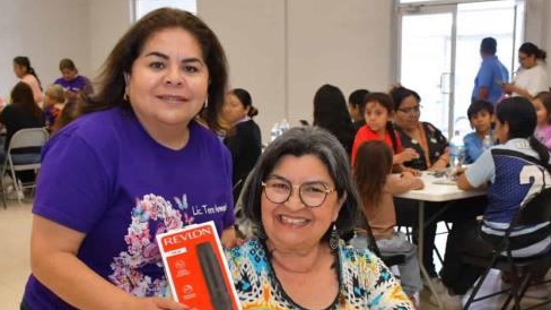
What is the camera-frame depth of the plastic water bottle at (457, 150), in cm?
561.1
